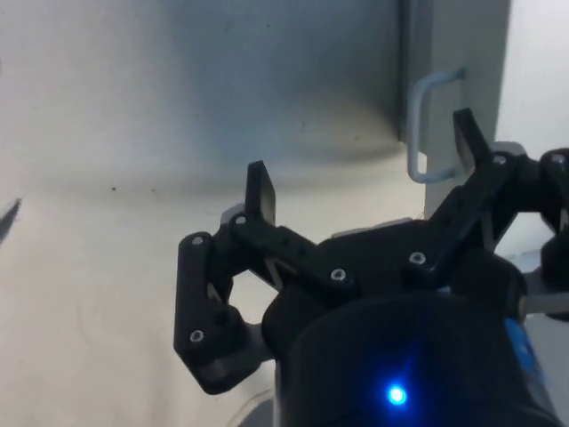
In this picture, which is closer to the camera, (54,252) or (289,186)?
(54,252)

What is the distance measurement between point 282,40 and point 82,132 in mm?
189

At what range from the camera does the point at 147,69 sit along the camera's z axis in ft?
1.409

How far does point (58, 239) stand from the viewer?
0.458 meters

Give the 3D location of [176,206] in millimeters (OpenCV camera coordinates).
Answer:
(-103, -16, 505)

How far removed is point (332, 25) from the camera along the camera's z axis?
0.504m

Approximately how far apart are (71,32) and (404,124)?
356 mm

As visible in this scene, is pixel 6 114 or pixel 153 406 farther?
pixel 153 406

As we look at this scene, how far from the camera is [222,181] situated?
0.520 meters

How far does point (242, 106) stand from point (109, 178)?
0.133 meters

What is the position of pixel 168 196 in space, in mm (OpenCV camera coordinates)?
(-108, -25, 495)

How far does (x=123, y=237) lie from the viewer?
19.30 inches

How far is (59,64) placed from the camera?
15.48 inches

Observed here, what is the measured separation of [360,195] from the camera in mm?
638

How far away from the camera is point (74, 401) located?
0.554 metres

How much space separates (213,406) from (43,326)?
0.266 metres

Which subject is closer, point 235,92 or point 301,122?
point 235,92

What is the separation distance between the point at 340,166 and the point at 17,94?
329mm

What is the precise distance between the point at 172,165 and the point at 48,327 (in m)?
0.186

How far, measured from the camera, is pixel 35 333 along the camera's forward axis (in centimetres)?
48.9

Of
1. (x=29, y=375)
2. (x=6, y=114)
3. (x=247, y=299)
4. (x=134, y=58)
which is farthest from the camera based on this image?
(x=247, y=299)

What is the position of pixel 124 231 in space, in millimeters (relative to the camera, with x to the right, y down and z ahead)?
(-145, 7, 488)

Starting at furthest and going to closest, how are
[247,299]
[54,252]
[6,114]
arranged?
[247,299]
[54,252]
[6,114]
